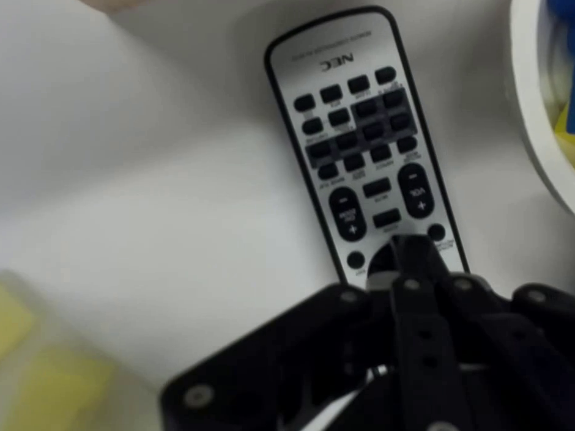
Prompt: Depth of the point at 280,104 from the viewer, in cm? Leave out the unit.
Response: 16.2

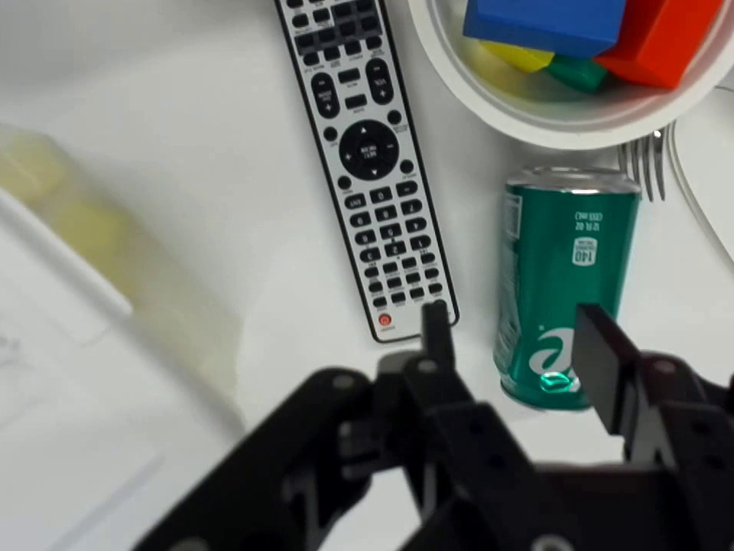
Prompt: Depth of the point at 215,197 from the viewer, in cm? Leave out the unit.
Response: 30.9

